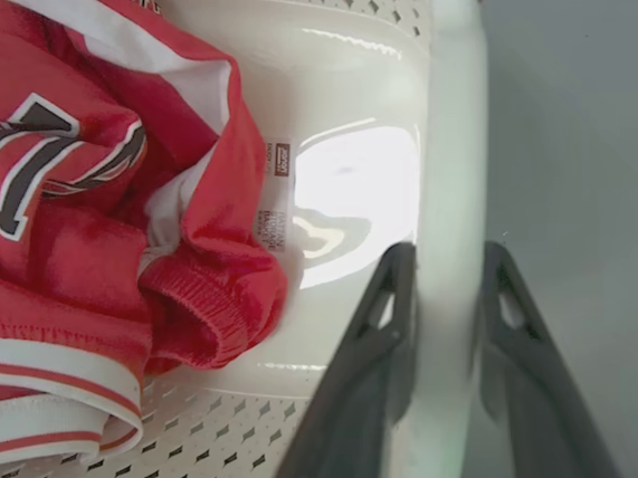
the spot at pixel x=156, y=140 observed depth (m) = 0.248
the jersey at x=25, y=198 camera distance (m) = 0.203
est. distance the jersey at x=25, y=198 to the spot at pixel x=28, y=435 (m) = 0.079
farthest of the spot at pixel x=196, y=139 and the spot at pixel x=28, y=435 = spot at pixel x=196, y=139
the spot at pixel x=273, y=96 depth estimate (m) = 0.239
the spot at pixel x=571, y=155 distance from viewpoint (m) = 0.244
